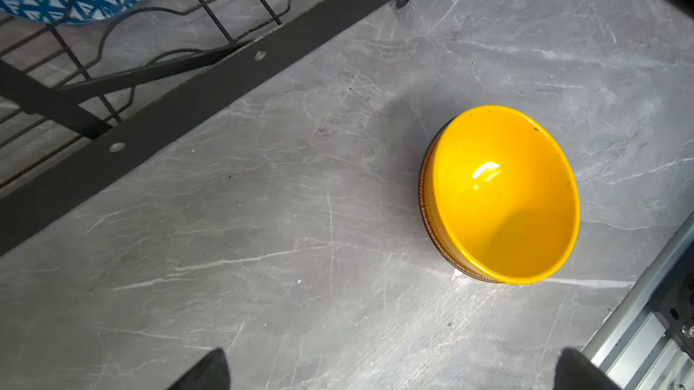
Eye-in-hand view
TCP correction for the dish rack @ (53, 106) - Left 15.3 cm, then up 4.7 cm.
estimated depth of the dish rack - 15.0 cm.
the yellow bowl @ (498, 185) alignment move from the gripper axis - Right 8.0 cm, then down 3.8 cm.
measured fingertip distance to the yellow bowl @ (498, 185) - 19.4 cm.
